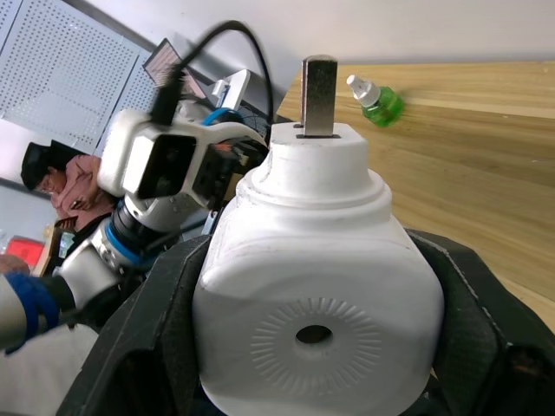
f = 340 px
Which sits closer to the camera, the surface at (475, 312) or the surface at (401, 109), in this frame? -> surface at (475, 312)
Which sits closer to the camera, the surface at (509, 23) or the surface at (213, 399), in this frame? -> surface at (213, 399)
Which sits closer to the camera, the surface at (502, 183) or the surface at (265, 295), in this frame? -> surface at (265, 295)
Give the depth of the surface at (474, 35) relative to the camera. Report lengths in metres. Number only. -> 0.338
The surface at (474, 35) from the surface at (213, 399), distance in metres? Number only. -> 0.399
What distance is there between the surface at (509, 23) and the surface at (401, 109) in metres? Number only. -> 0.146
